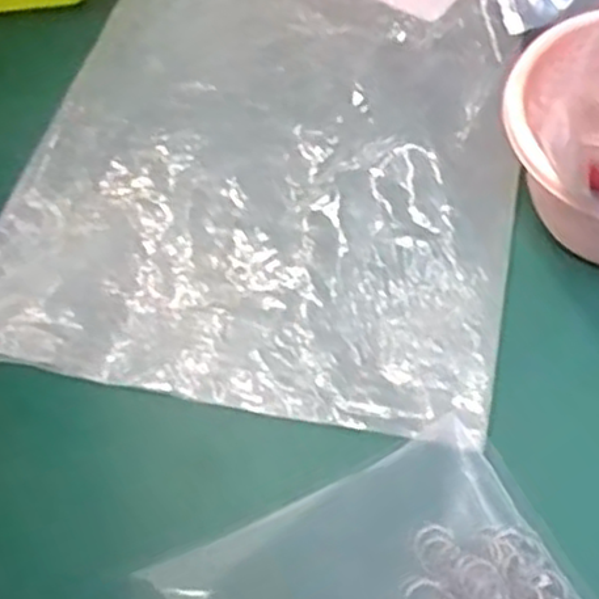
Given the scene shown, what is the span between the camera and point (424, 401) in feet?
1.559

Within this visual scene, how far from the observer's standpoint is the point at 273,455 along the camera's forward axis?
0.483 m

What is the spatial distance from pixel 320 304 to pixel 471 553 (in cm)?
16.4

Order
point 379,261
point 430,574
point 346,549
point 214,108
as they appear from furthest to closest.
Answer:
point 214,108
point 379,261
point 430,574
point 346,549

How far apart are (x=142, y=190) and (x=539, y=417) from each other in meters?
0.280

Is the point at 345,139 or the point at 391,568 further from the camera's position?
the point at 345,139

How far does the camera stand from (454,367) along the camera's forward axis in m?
0.481

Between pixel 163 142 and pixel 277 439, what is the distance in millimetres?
221

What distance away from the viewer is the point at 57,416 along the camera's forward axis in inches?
19.73

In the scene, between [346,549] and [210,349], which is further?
[210,349]

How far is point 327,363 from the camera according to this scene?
0.496 m

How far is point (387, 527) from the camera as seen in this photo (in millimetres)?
411

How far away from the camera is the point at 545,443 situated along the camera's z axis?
0.465m

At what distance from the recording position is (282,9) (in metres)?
0.645

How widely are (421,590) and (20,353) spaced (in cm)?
25.1

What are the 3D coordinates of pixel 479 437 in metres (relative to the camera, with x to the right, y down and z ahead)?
(0.091, 0.069, 0.458)

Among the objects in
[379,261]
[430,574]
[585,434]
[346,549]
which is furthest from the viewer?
[379,261]

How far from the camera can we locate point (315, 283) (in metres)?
0.527

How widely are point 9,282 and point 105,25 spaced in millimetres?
214

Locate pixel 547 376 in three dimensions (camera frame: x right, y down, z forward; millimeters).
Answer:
(130, 41, 475)

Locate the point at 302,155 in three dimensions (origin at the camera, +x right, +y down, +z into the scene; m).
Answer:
(0.002, -0.091, 0.573)

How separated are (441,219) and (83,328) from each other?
0.694ft
